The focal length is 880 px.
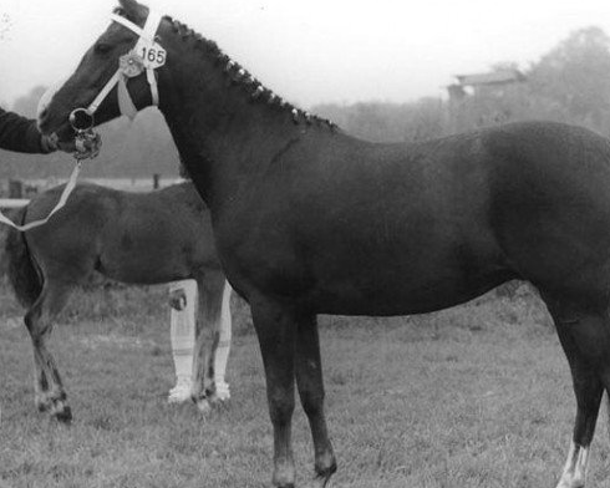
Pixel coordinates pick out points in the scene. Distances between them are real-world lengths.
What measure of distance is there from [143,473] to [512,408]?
2832mm

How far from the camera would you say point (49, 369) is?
6.65 m

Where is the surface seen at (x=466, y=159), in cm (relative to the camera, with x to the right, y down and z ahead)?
(72, -37, 392)

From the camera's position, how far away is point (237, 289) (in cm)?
424

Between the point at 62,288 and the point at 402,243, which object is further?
the point at 62,288

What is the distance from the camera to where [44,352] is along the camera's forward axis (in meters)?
6.76

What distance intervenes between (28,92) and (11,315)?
393 cm

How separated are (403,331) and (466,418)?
150 inches

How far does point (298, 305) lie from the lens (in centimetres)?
419

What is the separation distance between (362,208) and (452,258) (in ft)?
1.52

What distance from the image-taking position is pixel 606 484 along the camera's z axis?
14.3 feet

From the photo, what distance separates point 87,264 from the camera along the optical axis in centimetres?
722

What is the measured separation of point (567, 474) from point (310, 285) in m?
1.53

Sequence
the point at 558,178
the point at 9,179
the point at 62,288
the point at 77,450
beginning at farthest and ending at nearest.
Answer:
1. the point at 9,179
2. the point at 62,288
3. the point at 77,450
4. the point at 558,178

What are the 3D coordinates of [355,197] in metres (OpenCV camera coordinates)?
(0.23, -0.21, 4.04)

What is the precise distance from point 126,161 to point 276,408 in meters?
5.21

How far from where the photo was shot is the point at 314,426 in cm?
445

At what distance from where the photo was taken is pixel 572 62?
422 inches

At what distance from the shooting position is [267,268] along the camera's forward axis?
4089 millimetres

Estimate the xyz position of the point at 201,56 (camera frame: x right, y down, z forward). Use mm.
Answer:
(-509, -916, 4308)

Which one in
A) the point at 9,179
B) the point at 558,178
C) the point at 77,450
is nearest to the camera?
the point at 558,178

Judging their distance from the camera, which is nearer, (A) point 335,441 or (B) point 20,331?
(A) point 335,441

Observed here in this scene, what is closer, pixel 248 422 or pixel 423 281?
pixel 423 281
